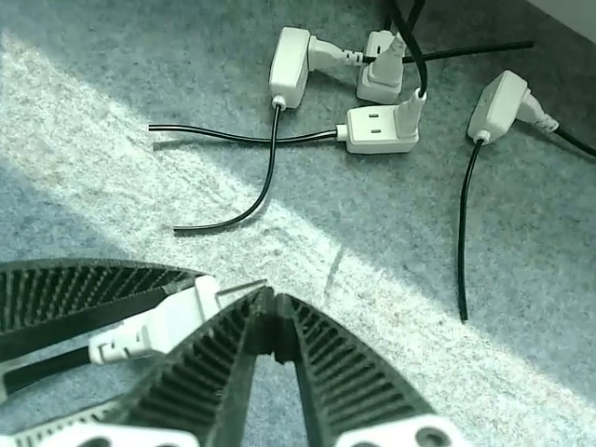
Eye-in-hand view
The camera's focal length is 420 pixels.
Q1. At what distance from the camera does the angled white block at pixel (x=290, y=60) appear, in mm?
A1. 253 millimeters

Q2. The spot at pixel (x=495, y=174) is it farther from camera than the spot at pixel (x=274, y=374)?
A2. yes

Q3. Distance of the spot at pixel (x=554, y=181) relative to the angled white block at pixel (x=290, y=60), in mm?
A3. 195 millimeters

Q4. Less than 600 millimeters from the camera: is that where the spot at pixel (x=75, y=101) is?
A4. yes

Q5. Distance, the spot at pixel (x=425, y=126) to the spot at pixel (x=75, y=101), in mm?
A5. 220 millimeters

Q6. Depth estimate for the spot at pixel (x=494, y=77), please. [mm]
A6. 295 millimeters

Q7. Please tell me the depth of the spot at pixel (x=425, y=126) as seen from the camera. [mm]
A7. 283 millimeters

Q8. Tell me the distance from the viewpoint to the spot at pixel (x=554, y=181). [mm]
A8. 289 millimeters

